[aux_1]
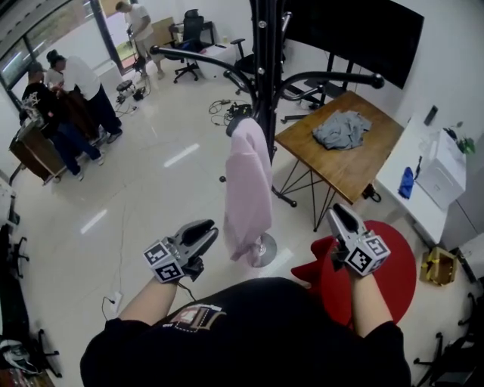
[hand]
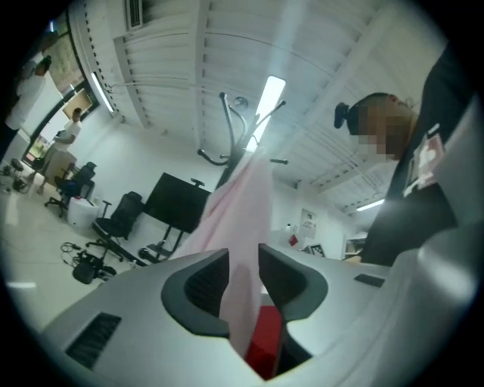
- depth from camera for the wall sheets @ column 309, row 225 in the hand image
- About 2.24 m
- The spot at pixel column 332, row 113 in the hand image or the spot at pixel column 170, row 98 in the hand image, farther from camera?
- The spot at pixel column 170, row 98 in the hand image
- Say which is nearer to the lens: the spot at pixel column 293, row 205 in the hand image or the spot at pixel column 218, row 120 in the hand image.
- The spot at pixel column 218, row 120 in the hand image
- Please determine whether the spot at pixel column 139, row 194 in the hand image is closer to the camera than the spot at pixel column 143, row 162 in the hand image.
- Yes
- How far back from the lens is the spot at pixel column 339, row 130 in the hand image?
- About 1.27 m
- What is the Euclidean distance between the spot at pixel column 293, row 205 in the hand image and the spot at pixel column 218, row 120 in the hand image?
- About 2.40 m
